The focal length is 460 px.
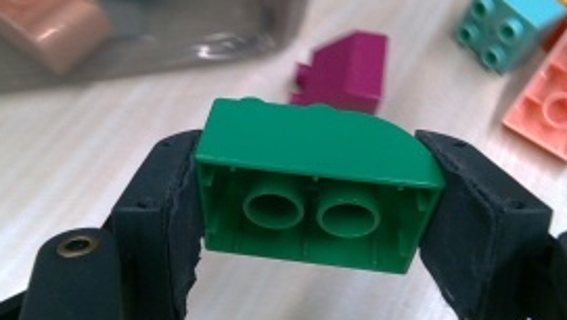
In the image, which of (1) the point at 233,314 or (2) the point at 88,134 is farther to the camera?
(2) the point at 88,134

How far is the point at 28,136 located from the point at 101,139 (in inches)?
1.22

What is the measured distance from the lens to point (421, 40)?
0.713 ft

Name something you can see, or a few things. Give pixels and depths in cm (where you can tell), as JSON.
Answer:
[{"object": "magenta brick", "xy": [350, 72], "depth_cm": 17.5}, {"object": "green brick", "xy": [312, 180]}]

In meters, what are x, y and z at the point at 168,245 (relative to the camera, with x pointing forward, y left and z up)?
(0.074, 0.019, -0.014)

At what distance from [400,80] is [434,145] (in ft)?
0.380

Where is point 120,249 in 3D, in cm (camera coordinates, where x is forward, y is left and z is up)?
(7.3, 2.6, -1.5)

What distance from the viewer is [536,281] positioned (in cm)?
7.4

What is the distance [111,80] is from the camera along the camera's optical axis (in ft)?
0.657

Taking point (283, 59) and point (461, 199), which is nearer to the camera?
point (461, 199)

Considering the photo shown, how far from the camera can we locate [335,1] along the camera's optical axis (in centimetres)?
22.9

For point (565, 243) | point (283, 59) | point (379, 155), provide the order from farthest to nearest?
1. point (283, 59)
2. point (379, 155)
3. point (565, 243)

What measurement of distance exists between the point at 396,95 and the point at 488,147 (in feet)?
0.143

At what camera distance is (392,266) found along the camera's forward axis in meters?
0.099

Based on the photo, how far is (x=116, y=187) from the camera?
17.6cm

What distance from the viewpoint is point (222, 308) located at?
157mm

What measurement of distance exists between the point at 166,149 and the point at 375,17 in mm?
162

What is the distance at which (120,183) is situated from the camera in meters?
0.177
